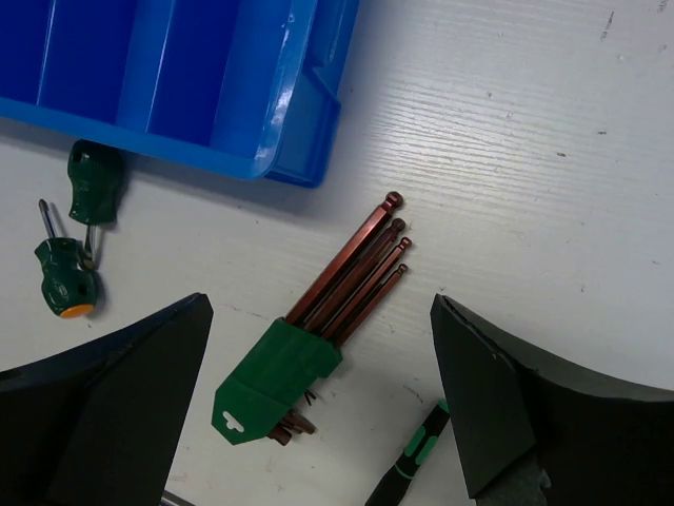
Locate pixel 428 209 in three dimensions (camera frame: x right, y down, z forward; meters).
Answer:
(0.054, -0.030, 0.244)

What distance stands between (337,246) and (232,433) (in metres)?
0.14

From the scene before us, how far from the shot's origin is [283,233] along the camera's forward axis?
0.892ft

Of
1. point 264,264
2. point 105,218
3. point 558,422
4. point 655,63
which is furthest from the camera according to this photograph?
point 105,218

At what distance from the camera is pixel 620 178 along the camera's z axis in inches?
8.44

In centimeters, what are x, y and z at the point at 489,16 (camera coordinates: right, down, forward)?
(8.5, -13.6, 22.9)

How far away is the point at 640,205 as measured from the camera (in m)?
0.21

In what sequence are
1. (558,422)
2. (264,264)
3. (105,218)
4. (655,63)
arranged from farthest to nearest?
(105,218)
(264,264)
(655,63)
(558,422)

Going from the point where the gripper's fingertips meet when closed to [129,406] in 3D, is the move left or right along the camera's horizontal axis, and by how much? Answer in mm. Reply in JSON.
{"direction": "left", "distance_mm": 41}

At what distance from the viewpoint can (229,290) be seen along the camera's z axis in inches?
11.28

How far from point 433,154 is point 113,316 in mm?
265

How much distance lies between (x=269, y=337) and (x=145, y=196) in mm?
145

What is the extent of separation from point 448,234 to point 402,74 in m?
0.10

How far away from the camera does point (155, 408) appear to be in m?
0.11

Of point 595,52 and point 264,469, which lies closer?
point 595,52

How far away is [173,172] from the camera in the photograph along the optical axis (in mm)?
294

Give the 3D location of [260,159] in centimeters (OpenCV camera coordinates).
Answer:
(-3.4, -4.4, 18.2)

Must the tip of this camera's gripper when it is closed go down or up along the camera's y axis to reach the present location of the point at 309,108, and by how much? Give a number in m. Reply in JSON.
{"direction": "up", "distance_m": 0.094}

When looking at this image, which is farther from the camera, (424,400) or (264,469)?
(264,469)

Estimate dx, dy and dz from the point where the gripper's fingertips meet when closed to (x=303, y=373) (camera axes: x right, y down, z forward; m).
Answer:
(-0.014, 0.053, 0.102)

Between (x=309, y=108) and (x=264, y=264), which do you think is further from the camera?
(x=264, y=264)

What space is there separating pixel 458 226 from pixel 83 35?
0.857ft

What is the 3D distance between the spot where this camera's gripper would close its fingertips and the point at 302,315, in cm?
10.9

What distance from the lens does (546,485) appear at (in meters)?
0.07

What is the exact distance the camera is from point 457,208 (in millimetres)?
239

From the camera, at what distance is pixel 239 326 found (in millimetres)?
286

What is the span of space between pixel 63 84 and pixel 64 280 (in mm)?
134
